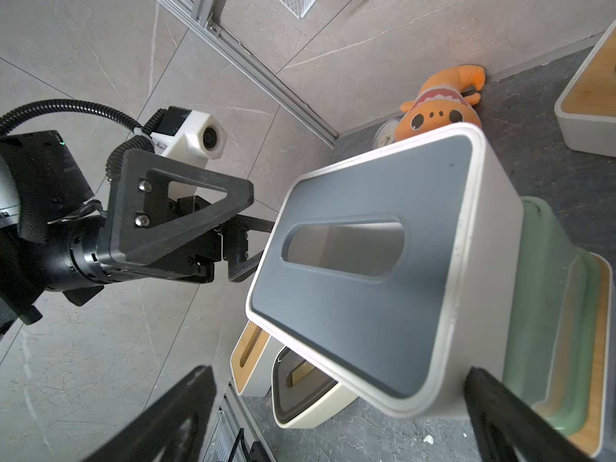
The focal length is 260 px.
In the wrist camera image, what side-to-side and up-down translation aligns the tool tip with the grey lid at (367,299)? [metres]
Right 0.010 metres / up 0.007 metres
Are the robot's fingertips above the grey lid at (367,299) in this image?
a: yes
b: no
b
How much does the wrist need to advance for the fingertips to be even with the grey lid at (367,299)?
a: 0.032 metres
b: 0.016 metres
a
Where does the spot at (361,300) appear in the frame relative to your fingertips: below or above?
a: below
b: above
b
